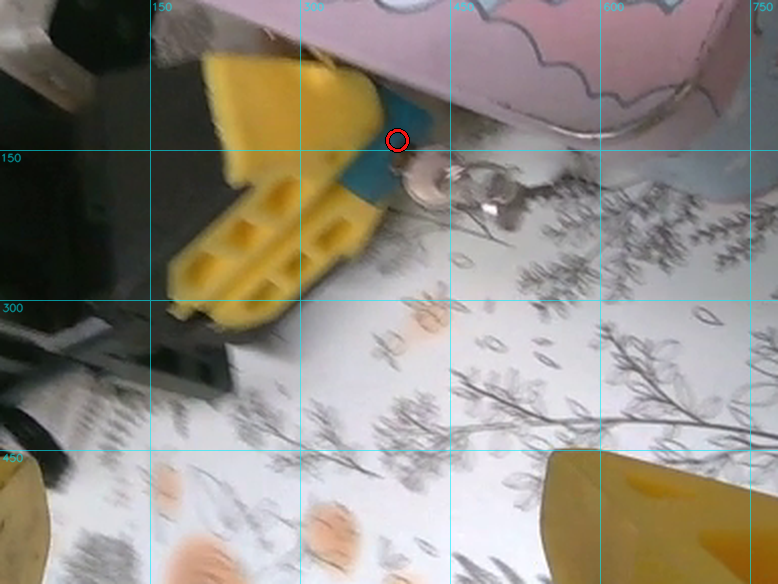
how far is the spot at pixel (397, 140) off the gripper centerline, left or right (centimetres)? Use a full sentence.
Centering the tool tip on the spot at pixel (397, 140) calls for a sideways translation of 2.5 cm right.
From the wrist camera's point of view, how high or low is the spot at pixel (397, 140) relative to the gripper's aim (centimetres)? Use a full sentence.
Seen from the wrist camera, the spot at pixel (397, 140) sits off the gripper axis vertically, at 0.7 cm up.
